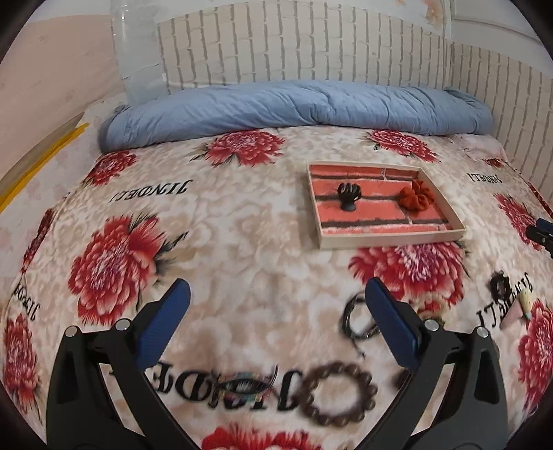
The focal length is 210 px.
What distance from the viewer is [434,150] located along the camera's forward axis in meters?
0.646

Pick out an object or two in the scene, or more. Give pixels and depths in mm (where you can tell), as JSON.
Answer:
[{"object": "brown bead bracelet", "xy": [337, 393]}, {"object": "shallow tray", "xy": [391, 239], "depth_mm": 327}, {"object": "red scrunchie", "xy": [416, 196], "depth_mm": 385}, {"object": "floral bedspread", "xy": [242, 222], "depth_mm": 400}, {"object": "rolled blue quilt", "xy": [297, 107], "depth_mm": 710}, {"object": "thin dark corded bracelet", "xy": [356, 318]}]

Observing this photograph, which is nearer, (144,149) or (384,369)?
(384,369)

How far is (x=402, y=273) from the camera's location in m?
0.303

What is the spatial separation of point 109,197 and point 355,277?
67.9 cm

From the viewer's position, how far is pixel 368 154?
1.943ft

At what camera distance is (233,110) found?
702 mm

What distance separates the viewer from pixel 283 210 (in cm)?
41.7

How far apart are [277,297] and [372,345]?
151mm

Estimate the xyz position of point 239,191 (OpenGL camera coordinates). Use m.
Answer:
(-0.082, 0.063, -0.468)

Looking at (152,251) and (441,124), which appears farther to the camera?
(441,124)

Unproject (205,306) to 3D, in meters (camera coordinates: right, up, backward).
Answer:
(-0.102, -0.123, -0.278)

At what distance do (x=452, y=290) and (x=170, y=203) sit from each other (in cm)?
60.8

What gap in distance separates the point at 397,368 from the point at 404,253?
0.201m

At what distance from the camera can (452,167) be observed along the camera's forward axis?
21.80 inches

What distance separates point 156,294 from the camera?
286 millimetres

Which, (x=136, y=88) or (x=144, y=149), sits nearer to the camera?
(x=144, y=149)

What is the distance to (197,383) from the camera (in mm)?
197
